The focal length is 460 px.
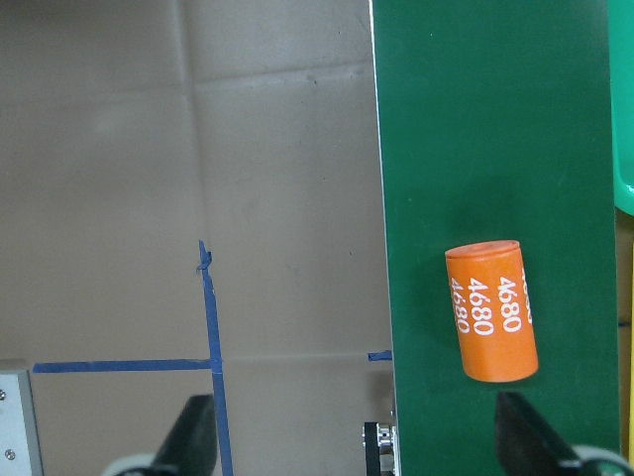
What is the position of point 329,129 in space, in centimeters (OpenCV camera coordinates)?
(0.5, -8.9, 38.5)

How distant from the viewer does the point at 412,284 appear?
1.033ft

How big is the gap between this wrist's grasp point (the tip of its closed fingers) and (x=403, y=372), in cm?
17.1

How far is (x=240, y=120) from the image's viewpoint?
1.295ft

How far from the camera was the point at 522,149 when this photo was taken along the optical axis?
299 mm

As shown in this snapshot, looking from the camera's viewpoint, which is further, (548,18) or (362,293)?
(362,293)

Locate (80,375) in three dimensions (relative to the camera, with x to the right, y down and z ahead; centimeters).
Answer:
(-23.1, 13.4, 43.6)

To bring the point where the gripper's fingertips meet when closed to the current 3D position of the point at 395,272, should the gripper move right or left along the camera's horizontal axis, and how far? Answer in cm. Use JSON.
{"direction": "right", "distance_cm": 3.9}

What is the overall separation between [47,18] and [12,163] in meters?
0.136

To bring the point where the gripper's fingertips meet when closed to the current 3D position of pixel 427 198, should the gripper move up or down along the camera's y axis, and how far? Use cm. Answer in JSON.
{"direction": "up", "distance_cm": 8.4}

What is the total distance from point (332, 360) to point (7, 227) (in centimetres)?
33.1

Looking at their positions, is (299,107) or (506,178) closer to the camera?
(506,178)

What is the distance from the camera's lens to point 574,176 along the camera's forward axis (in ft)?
0.973

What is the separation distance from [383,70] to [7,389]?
44.9cm

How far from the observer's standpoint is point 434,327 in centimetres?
31.6

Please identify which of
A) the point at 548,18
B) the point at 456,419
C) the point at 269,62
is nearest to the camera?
the point at 548,18

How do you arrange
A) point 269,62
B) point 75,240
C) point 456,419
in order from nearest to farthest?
point 456,419 < point 269,62 < point 75,240

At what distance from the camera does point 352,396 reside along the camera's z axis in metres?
0.403

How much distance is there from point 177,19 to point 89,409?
36.9cm

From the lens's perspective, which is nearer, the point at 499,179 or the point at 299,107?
the point at 499,179

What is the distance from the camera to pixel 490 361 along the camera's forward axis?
281 millimetres

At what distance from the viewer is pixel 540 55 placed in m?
0.292

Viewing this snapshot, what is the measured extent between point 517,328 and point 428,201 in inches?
3.83

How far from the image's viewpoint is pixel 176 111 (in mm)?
402

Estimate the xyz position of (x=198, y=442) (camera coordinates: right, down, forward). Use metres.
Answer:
(-0.034, 0.057, 0.125)

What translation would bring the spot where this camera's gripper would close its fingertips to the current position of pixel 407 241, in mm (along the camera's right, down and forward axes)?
(47, -56, 153)

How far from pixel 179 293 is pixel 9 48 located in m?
0.275
